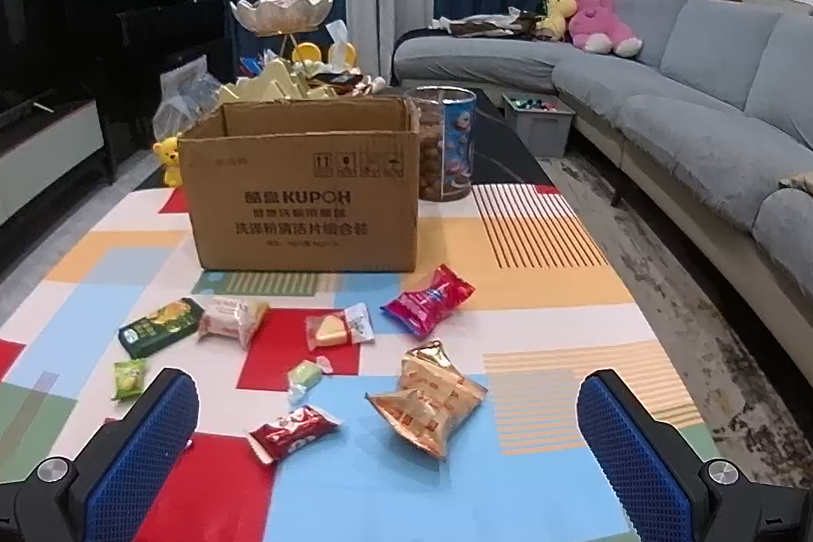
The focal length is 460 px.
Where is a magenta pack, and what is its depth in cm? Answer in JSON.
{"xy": [429, 301], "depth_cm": 39.4}
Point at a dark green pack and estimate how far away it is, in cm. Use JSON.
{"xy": [161, 327], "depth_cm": 38.4}
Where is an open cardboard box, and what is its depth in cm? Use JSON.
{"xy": [307, 206], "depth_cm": 43.5}
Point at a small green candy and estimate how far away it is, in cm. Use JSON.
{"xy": [128, 380], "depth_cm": 31.8}
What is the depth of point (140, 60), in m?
1.722
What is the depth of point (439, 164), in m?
0.601
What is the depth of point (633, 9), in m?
2.183
